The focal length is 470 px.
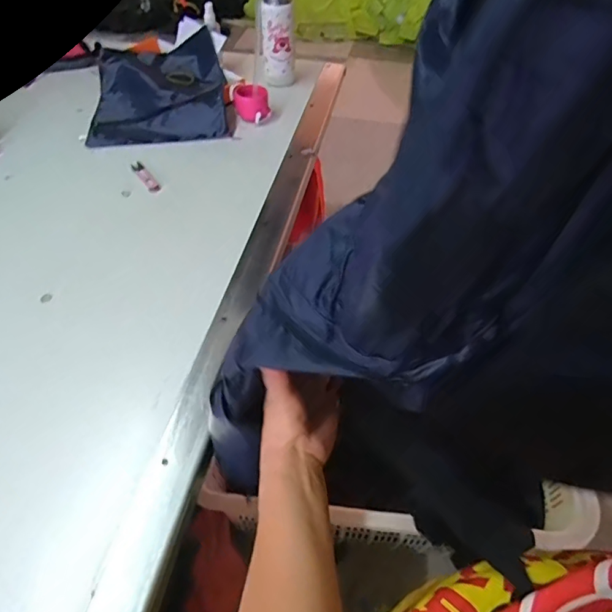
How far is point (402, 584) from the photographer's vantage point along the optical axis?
3.800 feet

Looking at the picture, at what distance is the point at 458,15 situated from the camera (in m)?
0.17

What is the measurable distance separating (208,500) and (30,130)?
2.641 feet

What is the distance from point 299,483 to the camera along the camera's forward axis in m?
0.37

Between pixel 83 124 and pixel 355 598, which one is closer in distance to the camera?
pixel 83 124

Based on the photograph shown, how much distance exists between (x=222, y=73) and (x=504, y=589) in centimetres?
104.6

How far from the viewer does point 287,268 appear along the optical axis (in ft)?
1.19

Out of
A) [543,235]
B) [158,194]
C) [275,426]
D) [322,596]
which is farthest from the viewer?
[158,194]

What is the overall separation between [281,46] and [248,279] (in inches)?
23.16

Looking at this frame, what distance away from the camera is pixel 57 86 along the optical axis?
1021 mm

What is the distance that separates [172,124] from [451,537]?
3.310ft

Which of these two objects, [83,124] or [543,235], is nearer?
[543,235]

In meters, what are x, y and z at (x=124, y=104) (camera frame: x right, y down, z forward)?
(-0.369, -0.411, 0.954)

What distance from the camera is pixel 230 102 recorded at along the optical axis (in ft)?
3.10

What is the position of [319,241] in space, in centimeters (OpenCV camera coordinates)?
(1.0, -4.8, 34.9)

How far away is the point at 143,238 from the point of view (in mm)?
747

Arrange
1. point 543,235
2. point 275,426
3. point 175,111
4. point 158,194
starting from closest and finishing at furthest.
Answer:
point 543,235, point 275,426, point 158,194, point 175,111

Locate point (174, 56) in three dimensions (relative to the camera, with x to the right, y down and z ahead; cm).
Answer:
(-29.7, -56.3, 105.5)

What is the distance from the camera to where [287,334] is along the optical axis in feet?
1.19

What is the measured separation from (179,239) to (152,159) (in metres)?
0.21

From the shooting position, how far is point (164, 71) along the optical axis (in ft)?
3.39

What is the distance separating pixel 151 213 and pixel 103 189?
109 millimetres

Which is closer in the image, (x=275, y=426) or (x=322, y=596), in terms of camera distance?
(x=322, y=596)
